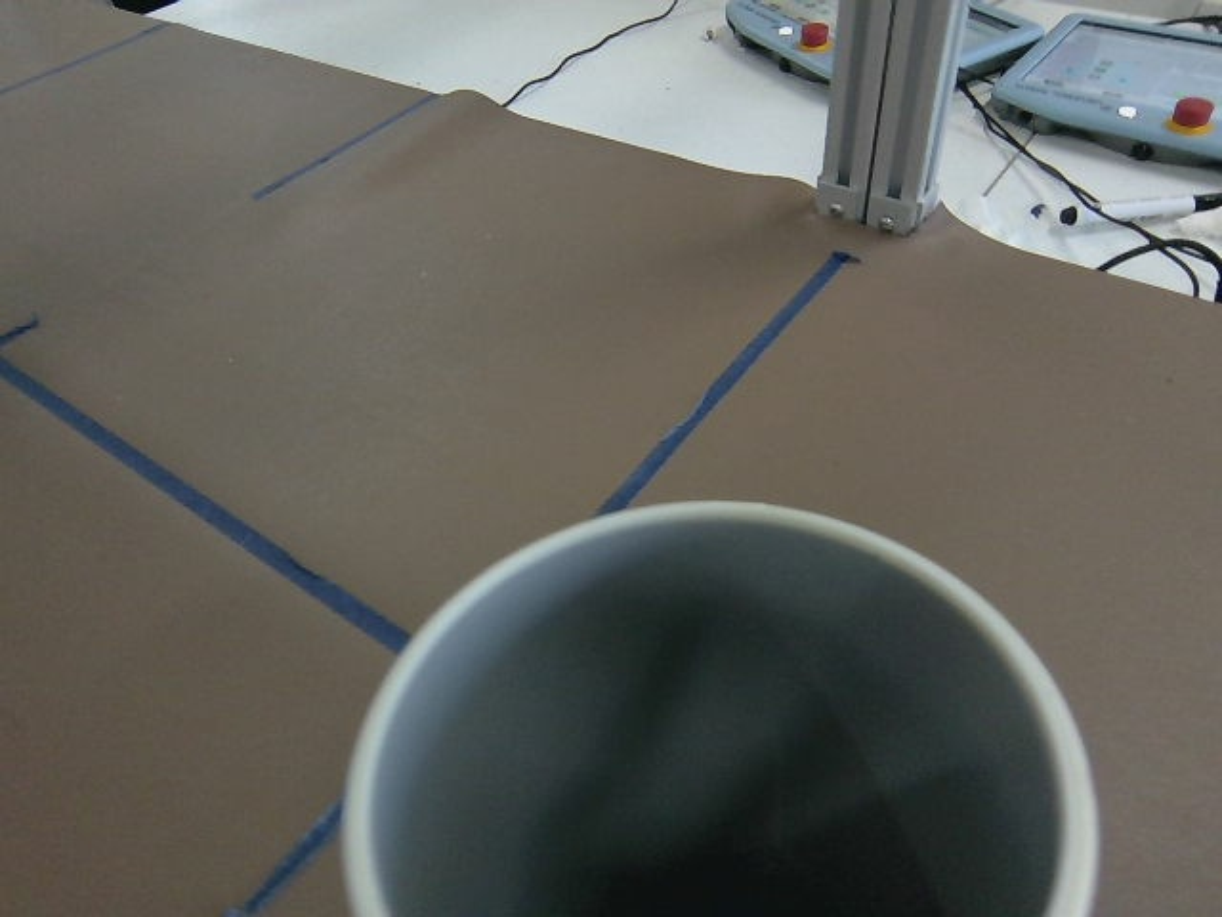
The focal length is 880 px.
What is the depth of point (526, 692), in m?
0.146
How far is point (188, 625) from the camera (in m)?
0.381
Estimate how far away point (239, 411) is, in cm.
48.1
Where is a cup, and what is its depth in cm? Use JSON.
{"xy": [690, 707], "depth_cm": 16.3}
